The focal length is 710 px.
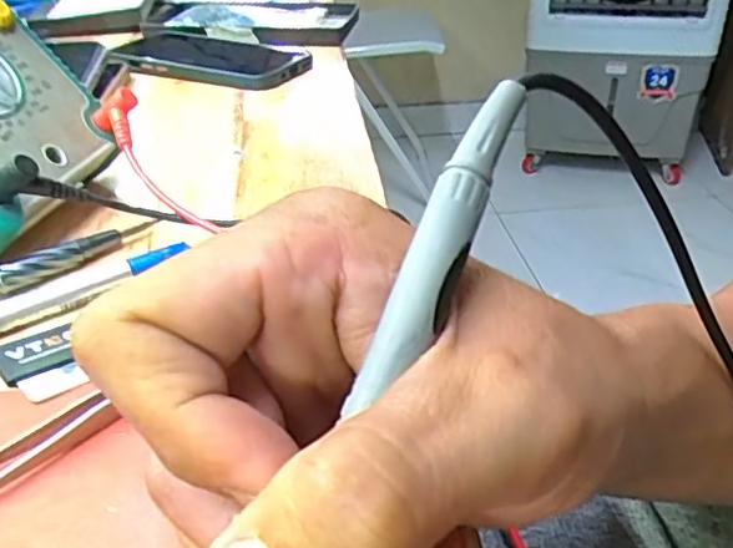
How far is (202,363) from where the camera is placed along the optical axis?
11.7 centimetres

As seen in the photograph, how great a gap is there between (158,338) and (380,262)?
0.041 metres

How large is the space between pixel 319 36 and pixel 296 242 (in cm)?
50.8

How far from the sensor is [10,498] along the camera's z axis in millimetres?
181

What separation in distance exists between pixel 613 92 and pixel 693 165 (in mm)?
354

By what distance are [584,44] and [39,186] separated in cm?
183.2

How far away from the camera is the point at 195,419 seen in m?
0.111

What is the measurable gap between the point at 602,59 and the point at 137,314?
196.5 centimetres

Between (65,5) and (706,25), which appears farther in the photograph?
(706,25)

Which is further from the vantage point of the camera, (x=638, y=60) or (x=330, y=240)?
(x=638, y=60)

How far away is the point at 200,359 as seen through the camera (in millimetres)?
117

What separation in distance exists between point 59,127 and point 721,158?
2129 mm

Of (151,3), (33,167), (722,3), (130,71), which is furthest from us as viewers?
(722,3)

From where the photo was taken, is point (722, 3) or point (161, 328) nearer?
point (161, 328)

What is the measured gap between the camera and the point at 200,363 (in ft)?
0.384

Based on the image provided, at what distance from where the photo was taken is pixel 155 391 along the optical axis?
11.2 cm

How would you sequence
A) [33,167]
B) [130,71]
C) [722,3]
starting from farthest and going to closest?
[722,3] > [130,71] > [33,167]

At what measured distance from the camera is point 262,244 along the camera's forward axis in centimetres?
12.4

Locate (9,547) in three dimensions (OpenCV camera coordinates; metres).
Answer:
(-0.086, 0.066, 0.171)

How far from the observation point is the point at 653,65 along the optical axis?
1.867m

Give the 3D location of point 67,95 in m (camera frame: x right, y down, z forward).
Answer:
(-0.143, -0.086, 0.340)

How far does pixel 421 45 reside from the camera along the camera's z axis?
180.7 cm

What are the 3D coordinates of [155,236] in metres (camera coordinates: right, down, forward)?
(-0.096, -0.017, 0.323)
